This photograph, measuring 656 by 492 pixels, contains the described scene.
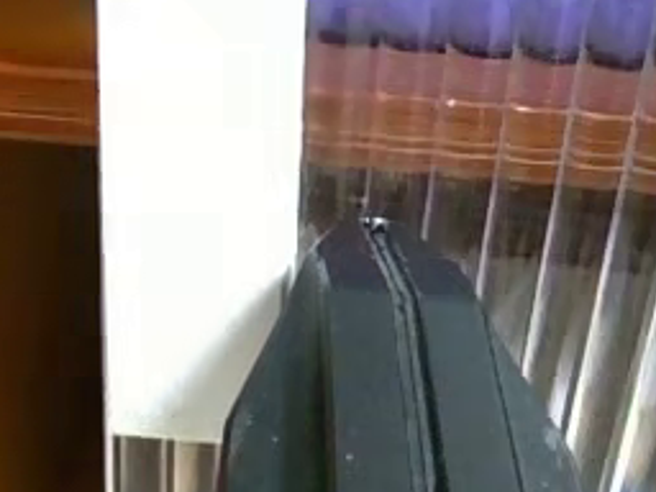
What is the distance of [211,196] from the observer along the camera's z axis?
0.095 metres

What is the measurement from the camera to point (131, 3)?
89mm

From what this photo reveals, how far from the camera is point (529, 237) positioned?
0.395ft

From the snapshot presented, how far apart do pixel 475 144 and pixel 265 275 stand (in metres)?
0.032

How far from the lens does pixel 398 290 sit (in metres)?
0.093

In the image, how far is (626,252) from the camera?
0.124 metres

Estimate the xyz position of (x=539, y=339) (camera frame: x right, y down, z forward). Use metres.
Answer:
(0.026, 0.012, 0.128)

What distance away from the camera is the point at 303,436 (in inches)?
2.91

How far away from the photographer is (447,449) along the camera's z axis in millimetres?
72

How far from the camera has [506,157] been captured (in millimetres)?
116

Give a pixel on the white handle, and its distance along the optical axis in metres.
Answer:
[206, 172], 0.094 metres

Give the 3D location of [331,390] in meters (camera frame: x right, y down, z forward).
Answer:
(0.000, 0.011, 0.075)

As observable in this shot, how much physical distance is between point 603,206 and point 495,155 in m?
0.015
